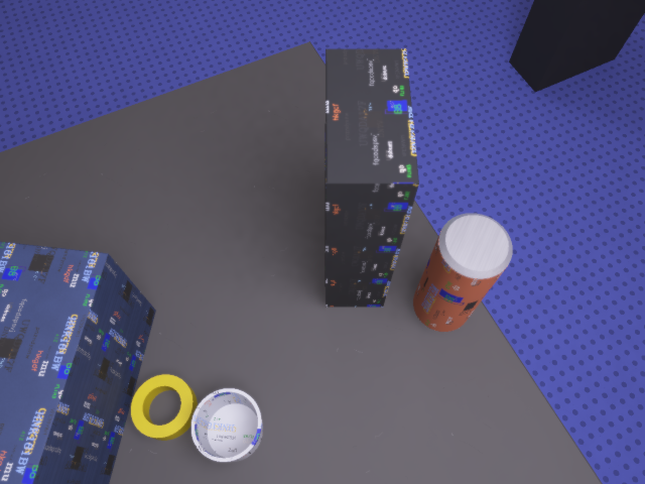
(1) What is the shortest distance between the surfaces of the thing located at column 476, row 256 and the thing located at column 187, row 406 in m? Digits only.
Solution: 0.210
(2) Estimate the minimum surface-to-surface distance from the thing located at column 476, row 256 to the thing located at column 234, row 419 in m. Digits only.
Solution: 0.163
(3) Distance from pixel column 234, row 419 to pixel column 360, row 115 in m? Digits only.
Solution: 0.279
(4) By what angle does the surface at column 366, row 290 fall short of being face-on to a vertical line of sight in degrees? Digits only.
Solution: 90
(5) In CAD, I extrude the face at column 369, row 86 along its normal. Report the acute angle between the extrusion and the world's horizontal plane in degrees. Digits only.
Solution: 90
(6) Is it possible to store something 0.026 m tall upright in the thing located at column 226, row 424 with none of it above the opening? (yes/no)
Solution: yes
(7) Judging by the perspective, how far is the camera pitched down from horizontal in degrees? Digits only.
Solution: 63
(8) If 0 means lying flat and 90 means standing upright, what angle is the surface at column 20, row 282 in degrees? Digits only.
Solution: 0
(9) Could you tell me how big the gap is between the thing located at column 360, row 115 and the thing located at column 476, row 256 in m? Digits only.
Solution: 0.028
